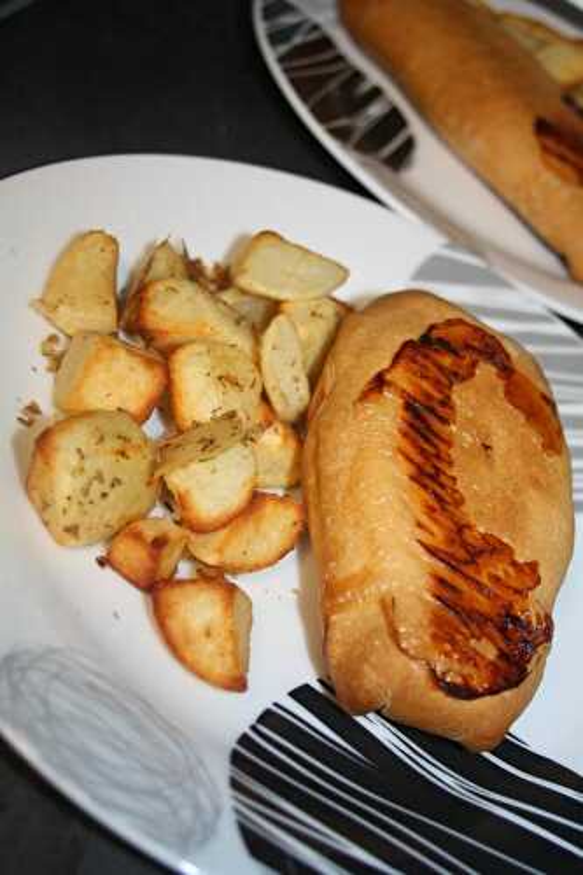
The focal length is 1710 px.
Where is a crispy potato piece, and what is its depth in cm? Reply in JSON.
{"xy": [91, 476], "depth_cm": 51.7}
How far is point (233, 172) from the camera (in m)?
0.65
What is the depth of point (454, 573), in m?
0.54
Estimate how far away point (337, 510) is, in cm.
54.5
